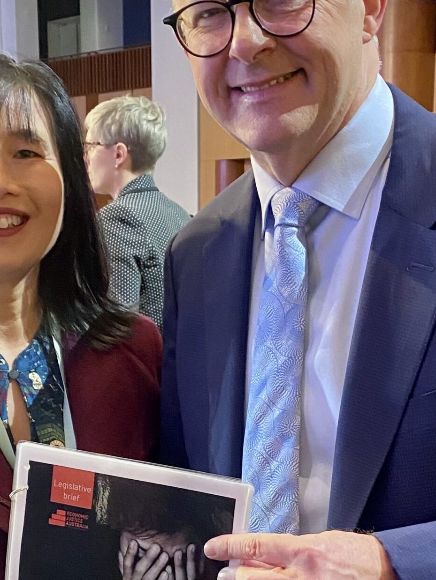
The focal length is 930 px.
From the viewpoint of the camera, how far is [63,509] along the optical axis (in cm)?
111

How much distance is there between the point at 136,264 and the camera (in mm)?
3497

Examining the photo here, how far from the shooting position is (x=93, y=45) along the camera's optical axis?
1550cm

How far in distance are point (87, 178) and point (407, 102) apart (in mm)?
499

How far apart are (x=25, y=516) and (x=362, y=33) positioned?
31.9 inches

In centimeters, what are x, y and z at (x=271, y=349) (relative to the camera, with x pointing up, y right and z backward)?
(-8, 7, -126)

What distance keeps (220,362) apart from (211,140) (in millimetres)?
11034

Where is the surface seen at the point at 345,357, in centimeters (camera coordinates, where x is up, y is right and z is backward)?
(-9, 17, -125)

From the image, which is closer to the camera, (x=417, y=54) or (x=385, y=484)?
(x=385, y=484)

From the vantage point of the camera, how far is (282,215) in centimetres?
131

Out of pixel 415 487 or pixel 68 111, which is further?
pixel 68 111

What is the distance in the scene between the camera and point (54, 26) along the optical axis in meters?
16.2

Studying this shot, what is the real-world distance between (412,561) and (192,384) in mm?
468

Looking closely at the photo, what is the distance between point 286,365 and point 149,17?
14.3 m

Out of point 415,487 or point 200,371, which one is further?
point 200,371

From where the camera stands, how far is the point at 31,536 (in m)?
1.13

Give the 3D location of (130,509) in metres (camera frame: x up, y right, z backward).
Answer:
(-0.26, -0.10, -1.07)

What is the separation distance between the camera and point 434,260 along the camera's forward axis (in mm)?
1203

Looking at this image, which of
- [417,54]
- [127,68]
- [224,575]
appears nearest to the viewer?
[224,575]

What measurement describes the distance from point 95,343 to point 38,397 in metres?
0.13

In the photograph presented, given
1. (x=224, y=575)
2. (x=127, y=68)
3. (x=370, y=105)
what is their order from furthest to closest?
(x=127, y=68), (x=370, y=105), (x=224, y=575)

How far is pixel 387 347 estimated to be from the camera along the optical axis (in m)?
1.17

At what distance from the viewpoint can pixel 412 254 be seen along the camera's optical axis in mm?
1216
